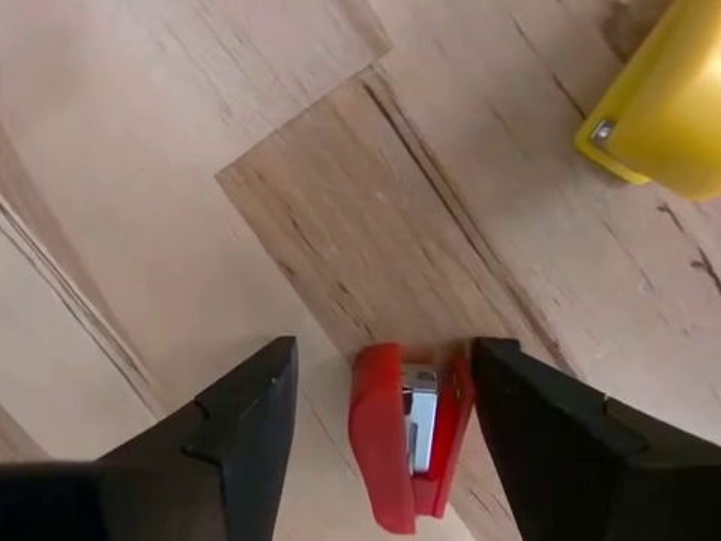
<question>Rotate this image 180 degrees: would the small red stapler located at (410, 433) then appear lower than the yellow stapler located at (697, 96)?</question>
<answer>no</answer>
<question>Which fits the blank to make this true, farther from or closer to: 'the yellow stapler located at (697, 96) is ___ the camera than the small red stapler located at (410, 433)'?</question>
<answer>closer to</answer>
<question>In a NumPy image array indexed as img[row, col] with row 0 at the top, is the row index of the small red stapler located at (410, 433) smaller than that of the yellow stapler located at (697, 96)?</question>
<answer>no</answer>
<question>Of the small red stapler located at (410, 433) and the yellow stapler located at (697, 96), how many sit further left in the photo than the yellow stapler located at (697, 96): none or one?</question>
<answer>one</answer>
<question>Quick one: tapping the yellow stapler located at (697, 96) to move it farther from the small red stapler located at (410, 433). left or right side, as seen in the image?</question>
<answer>left</answer>
